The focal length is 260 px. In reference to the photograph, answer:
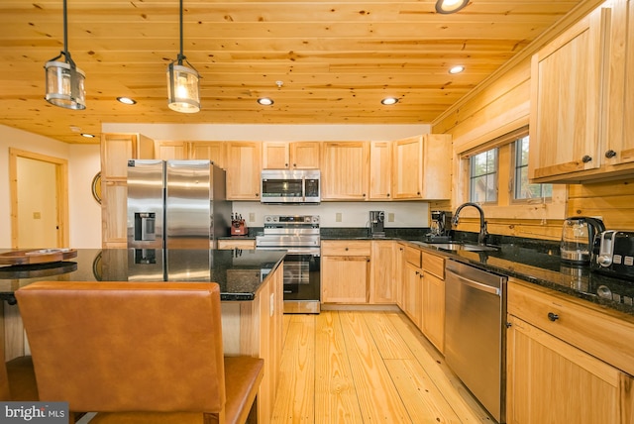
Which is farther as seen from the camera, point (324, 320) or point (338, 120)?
point (338, 120)

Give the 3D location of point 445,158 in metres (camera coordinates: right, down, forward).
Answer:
(1.53, -0.64, 3.11)

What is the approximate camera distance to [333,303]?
10.5ft

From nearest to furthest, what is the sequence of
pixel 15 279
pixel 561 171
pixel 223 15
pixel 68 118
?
pixel 15 279, pixel 561 171, pixel 223 15, pixel 68 118

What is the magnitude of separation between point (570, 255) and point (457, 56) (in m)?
1.62

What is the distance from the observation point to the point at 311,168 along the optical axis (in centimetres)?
337

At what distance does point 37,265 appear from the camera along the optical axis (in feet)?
4.52

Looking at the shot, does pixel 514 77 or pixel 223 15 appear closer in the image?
pixel 223 15

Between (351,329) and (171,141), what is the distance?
3.19m

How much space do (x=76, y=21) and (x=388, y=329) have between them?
139 inches

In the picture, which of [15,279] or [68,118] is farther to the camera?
[68,118]

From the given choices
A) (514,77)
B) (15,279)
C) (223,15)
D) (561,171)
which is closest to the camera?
(15,279)

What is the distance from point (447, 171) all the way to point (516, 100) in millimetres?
1154

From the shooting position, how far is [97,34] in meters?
1.82

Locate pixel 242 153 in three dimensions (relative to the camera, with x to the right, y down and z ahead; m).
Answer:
(-0.98, -0.77, 3.42)

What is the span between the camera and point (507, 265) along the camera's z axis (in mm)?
1457

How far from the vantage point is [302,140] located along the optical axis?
369 centimetres

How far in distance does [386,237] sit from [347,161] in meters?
1.11

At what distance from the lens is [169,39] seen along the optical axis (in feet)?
6.14

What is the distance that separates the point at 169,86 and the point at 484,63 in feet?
7.79

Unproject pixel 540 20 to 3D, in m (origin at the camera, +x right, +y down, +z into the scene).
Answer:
(1.44, -1.23, 1.67)

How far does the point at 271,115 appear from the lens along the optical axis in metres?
3.36

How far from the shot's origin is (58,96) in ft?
4.25
